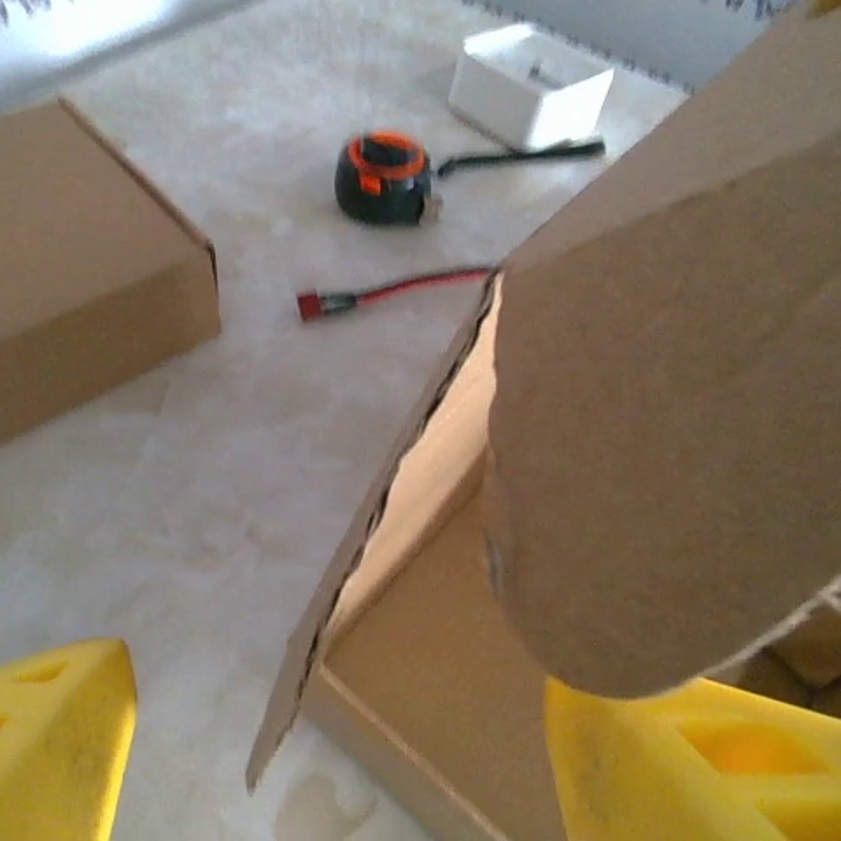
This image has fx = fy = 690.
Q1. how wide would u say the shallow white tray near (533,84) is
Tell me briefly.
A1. Roughly 10.7 cm.

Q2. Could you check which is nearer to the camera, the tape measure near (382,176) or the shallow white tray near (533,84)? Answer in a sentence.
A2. The nearer one is the tape measure.

